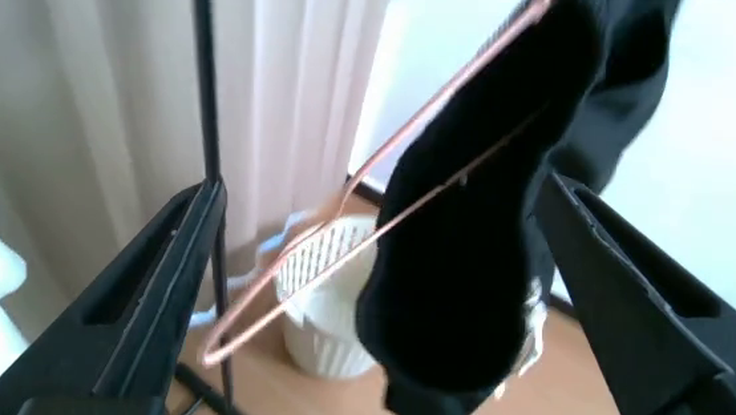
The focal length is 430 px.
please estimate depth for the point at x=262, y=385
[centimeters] 121.9 cm
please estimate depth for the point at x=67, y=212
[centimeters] 73.7 cm
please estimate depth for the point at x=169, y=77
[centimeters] 73.4 cm
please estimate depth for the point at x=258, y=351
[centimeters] 128.5 cm
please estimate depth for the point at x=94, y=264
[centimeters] 85.8 cm
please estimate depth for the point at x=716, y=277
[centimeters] 124.1 cm
